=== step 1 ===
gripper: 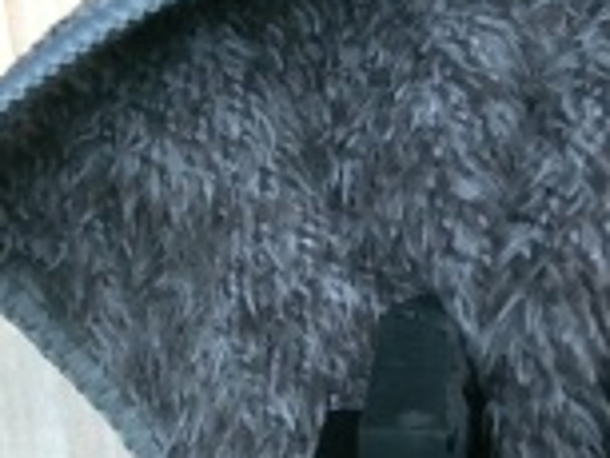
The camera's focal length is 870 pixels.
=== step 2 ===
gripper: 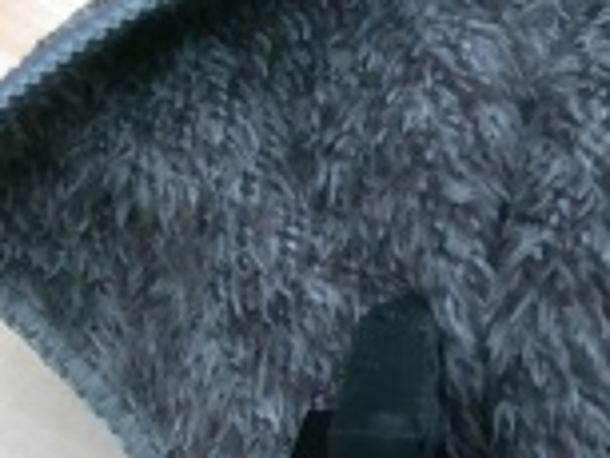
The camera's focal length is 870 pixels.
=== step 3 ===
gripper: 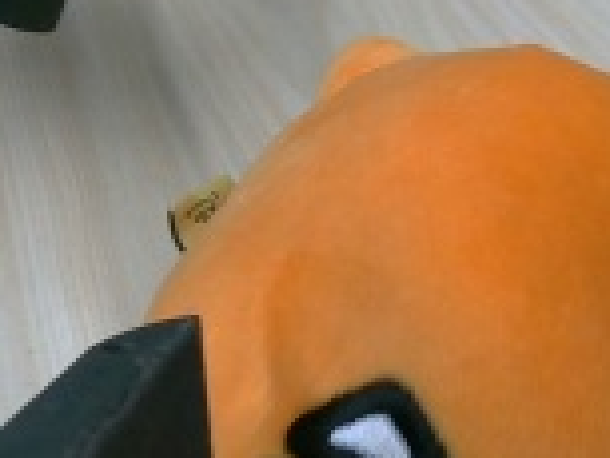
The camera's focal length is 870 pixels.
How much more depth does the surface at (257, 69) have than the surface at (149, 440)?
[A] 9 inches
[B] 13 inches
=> [A]
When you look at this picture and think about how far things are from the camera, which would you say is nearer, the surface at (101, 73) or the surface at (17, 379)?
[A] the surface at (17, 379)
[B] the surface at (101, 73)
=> [A]
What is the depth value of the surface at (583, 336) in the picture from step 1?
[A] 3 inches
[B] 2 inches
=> [A]
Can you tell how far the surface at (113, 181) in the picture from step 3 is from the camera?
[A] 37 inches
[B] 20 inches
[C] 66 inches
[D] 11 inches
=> [D]
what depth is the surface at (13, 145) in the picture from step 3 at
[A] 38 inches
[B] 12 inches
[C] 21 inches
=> [B]
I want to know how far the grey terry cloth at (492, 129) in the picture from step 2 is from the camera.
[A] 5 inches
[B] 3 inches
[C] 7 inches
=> [A]
